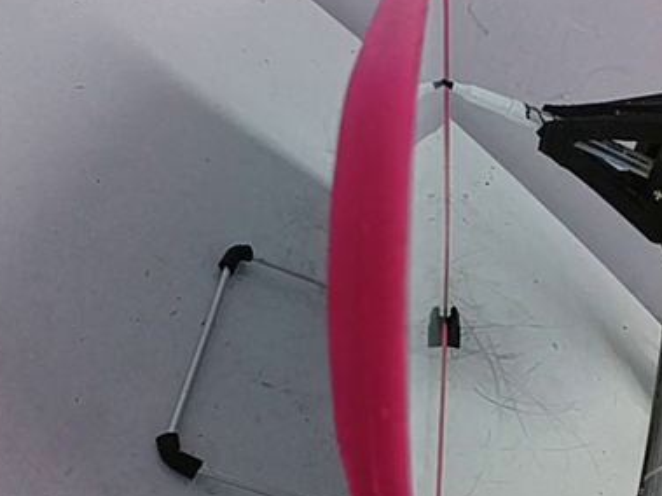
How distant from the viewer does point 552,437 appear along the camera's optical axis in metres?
0.415

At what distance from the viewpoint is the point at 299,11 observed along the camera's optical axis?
0.708m

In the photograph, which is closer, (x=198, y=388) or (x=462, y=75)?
(x=198, y=388)

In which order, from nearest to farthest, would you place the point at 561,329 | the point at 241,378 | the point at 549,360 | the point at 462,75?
the point at 241,378 < the point at 549,360 < the point at 561,329 < the point at 462,75

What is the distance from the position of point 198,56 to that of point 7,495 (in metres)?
0.413

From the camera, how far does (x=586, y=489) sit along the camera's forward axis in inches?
15.45

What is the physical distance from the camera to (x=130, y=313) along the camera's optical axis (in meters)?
0.316

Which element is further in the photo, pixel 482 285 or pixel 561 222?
pixel 561 222

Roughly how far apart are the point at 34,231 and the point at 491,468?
1.058 feet

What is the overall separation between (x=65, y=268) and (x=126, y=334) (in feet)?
0.173

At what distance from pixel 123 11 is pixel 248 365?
373 mm

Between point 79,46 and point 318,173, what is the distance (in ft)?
0.758

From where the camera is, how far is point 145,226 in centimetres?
36.4

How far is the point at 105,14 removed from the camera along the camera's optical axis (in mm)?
497

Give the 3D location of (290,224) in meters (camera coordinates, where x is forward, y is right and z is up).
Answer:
(0.433, -0.029, 0.017)

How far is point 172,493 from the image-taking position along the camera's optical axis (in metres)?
0.260

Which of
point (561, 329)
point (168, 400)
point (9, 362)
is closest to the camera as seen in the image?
point (9, 362)

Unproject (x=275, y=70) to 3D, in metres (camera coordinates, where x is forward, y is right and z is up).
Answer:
(0.573, -0.058, 0.175)

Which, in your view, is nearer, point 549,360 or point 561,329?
point 549,360

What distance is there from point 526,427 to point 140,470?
0.281 m

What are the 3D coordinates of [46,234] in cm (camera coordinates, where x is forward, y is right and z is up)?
(32.0, -16.5, 0.9)

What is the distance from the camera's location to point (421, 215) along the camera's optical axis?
0.522 m

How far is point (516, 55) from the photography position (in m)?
0.681
